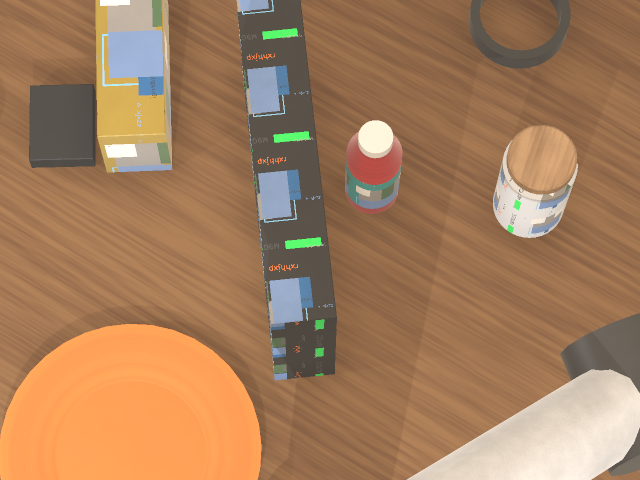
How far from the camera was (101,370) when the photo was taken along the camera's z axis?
6.444 feet

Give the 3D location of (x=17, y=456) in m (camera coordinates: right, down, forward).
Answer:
(-0.266, 0.190, 1.936)

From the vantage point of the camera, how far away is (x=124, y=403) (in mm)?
1960

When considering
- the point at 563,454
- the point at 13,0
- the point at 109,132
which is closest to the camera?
the point at 563,454

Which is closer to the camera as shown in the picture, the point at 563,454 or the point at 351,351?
the point at 563,454

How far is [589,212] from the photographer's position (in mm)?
2018

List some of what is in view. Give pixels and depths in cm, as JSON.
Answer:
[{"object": "jar", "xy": [535, 181], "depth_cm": 188.3}, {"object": "bottle", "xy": [373, 168], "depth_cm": 191.3}]

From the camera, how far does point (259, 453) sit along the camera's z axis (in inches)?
76.16

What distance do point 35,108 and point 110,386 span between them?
0.880 ft

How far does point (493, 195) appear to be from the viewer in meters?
2.023

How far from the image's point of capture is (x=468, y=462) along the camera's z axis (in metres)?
1.585

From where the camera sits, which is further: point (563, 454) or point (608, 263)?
point (608, 263)

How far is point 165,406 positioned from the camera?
6.429 feet

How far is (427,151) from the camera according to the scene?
2.035 metres

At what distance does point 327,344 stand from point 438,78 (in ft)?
1.058

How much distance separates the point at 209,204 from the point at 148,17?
0.181 meters

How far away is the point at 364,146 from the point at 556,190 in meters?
0.169

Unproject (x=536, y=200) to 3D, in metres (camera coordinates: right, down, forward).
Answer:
(0.187, -0.034, 1.901)
